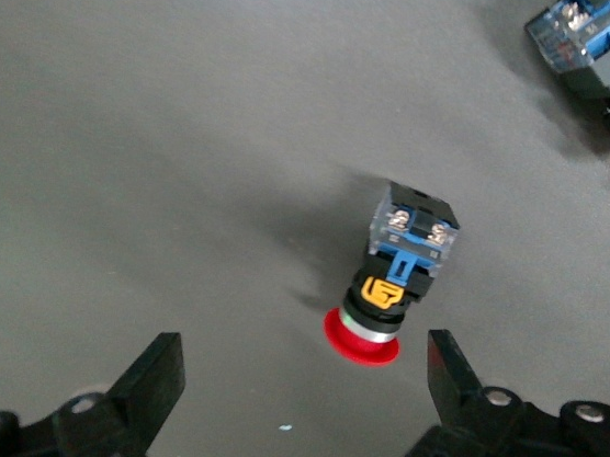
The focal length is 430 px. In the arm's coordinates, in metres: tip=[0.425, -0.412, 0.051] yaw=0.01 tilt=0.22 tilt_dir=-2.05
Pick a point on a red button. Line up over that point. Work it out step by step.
Red button: pixel (402, 259)
Going straight down, the gripper lands at: (325, 288)
Gap right in the picture: about 0.035 m
Gap up in the picture: about 0.036 m
Picture right, in the arm's axes = (cos(yaw), sin(yaw)) = (cos(0.01), sin(0.01)) = (1.000, 0.010)
Picture up, in the arm's axes = (-sin(yaw), cos(yaw)) = (-0.010, 1.000)
Move = gap right * picture right + gap up * picture up = 0.035 * (1.000, 0.010) + 0.036 * (-0.010, 1.000) = (0.035, 0.036) m
Target = tip + move = (0.425, -0.412) + (0.035, 0.036) = (0.460, -0.376) m
Distance to move = sqrt(0.035^2 + 0.036^2) = 0.050 m
Already lined up (within 0.02 m)? 0.050 >= 0.02, so no
